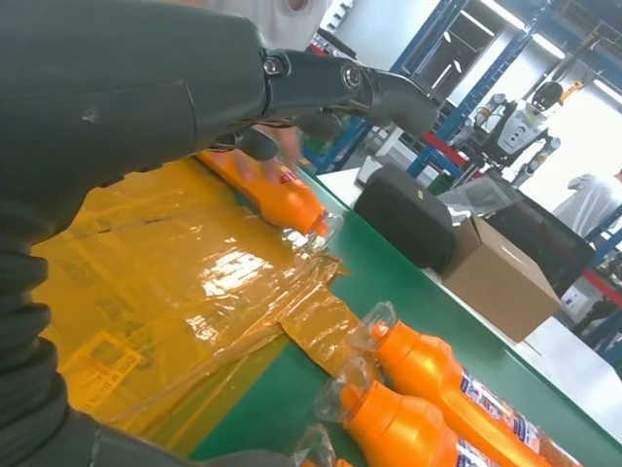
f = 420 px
What is the depth value of the point at (69, 358)? Don't use digits. twenty-eight centimetres
From where this photo was taken, how far away is the point at (265, 190)? Don't use digits. fifty-six centimetres
Looking at this photo, what's the depth of the point at (368, 395)? Don't use digits. thirty-four centimetres
Please report the distance between the lens and the point at (411, 220). Don't use digits. eighty-three centimetres
Length of the straight line joining the point at (411, 220) and the point at (265, 190)? Don't use digits. thirty-seven centimetres
